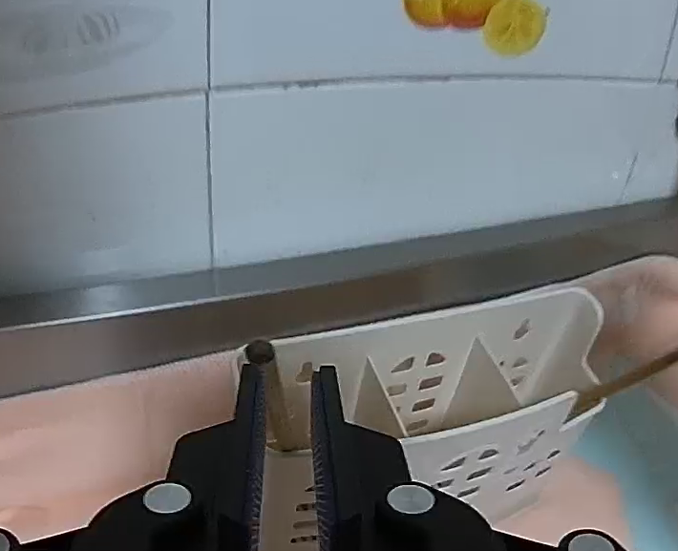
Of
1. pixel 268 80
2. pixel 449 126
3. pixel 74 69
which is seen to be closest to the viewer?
pixel 74 69

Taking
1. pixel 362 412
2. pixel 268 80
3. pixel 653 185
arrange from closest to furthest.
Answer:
1. pixel 268 80
2. pixel 362 412
3. pixel 653 185

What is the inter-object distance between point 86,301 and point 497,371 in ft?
0.745

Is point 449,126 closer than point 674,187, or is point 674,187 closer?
point 449,126

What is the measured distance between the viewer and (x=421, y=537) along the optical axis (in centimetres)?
6.8

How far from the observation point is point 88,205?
0.286 metres

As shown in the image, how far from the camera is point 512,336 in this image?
12.49 inches

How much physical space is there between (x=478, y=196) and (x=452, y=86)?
88mm

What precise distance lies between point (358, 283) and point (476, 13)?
0.564 ft

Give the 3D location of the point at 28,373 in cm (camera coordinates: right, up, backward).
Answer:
(-17.8, -6.0, -30.4)

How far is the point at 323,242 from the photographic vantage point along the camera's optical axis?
0.360 meters

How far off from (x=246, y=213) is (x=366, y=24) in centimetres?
12.3

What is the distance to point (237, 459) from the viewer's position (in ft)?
0.272

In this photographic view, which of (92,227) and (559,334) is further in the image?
(559,334)

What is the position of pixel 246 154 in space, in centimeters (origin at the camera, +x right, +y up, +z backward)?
(-4.8, 6.4, -30.3)

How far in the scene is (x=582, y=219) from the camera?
43.0 centimetres

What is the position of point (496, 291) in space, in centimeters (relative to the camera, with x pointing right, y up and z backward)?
(11.2, -1.2, -41.1)

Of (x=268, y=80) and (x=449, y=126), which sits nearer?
(x=268, y=80)

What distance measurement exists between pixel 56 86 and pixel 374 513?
0.804ft

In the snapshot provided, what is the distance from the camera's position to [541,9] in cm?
30.9

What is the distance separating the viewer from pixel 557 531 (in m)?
0.347

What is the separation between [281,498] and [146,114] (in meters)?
0.188

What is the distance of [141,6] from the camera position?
23.3cm
